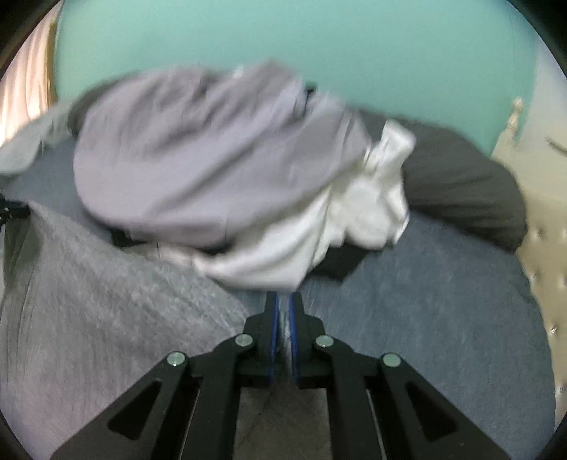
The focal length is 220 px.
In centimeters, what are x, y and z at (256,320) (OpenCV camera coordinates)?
(-1.3, 3.9, 10.2)

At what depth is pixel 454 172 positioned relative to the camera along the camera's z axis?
1.318ft

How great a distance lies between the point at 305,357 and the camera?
3.01 inches

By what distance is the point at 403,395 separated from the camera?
0.160ft

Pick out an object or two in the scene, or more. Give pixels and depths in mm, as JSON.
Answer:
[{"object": "bed", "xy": [425, 301], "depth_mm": 302}]

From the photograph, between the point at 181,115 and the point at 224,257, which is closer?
the point at 224,257

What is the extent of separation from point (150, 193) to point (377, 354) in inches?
14.85

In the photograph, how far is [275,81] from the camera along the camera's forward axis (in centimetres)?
32.6

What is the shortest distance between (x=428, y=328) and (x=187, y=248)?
36.9cm

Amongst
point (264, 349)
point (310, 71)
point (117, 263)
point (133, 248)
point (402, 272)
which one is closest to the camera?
point (264, 349)

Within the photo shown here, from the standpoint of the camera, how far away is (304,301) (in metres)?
0.280

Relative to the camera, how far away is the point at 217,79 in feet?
1.056

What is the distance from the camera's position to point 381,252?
0.371 meters

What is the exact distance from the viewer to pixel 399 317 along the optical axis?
27.8cm

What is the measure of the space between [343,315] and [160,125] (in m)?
0.445

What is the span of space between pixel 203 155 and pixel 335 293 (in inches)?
10.84

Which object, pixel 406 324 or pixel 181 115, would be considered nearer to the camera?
pixel 406 324

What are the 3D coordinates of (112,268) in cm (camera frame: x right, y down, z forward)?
(-16.5, 2.6, 16.2)
